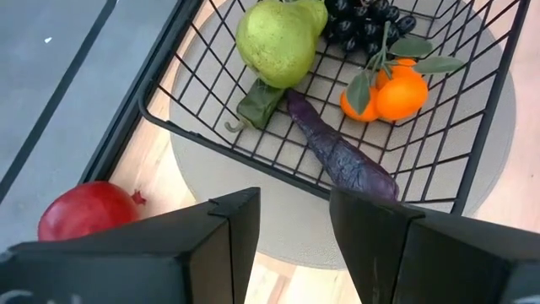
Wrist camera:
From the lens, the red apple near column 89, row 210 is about 0.242m away.
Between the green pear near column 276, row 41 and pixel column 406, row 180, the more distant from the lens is pixel column 406, row 180.
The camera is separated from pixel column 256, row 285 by 0.267m.
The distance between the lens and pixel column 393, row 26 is 0.288m.
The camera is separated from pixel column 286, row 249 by 0.275m.
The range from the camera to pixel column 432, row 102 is 0.309m.
